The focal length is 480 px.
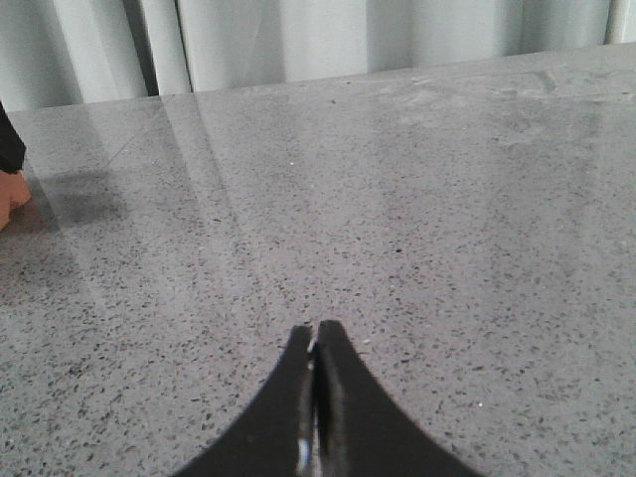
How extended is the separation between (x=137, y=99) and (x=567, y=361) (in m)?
0.626

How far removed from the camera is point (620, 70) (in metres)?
0.512

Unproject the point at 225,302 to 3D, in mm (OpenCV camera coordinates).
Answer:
(-51, 39, 257)

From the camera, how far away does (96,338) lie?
24.5 centimetres

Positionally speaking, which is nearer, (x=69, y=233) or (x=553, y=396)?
(x=553, y=396)

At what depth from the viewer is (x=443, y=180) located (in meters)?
0.348

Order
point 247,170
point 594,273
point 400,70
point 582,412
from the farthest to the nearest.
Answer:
point 400,70, point 247,170, point 594,273, point 582,412

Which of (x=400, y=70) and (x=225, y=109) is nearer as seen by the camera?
(x=225, y=109)

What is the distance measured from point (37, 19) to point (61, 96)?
0.099 m

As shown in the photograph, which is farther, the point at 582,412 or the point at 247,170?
the point at 247,170

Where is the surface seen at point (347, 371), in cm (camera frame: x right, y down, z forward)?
(0.5, 2.6, 9.0)

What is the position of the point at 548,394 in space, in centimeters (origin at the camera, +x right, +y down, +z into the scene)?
(8.6, 6.3, 18.6)

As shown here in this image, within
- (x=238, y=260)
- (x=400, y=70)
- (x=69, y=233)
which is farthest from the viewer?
(x=400, y=70)

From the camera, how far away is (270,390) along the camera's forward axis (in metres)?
0.084

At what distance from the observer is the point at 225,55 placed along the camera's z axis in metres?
0.620

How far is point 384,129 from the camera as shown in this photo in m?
0.453

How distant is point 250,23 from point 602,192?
1.500 ft

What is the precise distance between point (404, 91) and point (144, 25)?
336 mm

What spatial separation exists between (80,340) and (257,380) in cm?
10.0

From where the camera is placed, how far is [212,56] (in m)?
0.617

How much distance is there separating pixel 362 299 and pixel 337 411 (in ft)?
0.558

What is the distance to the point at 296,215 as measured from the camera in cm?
33.1

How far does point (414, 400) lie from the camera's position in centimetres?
19.0
